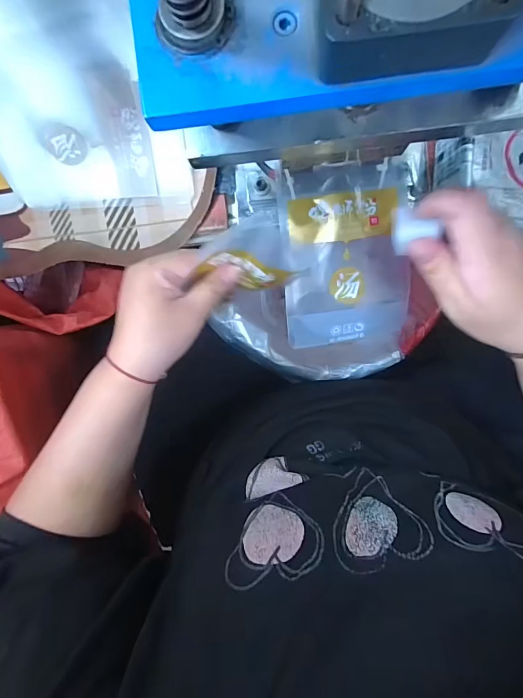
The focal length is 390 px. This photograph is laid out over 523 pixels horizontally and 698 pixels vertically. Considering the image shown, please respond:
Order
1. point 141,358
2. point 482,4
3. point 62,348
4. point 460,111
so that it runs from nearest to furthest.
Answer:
point 482,4
point 460,111
point 141,358
point 62,348

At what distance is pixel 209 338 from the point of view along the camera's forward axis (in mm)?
621

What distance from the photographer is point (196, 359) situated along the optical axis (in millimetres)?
620

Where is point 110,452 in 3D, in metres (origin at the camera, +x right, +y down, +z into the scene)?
(-0.130, 0.090, 0.335)

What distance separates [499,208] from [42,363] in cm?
55.7

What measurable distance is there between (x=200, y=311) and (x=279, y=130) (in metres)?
0.149

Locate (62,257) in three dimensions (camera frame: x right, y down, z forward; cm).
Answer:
(-21.9, -10.0, 42.6)

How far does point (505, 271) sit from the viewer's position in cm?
25.3

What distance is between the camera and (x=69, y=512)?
323 mm

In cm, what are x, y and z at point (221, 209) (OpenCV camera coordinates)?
(-4.3, -14.8, 41.0)

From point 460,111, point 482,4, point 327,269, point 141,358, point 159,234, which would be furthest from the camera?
point 159,234

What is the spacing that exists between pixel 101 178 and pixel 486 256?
0.364m

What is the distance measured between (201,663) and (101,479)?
17.0 centimetres

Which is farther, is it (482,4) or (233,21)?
(233,21)

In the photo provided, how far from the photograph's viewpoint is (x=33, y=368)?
486 millimetres

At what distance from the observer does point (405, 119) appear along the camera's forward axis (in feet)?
0.823

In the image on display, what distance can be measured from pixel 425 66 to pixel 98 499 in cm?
36.8

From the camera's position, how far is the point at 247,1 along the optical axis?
0.569 ft

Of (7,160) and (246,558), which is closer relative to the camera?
(246,558)

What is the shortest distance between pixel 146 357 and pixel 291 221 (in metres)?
0.176

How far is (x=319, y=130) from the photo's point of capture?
253mm

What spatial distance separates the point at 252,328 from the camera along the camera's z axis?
591 millimetres
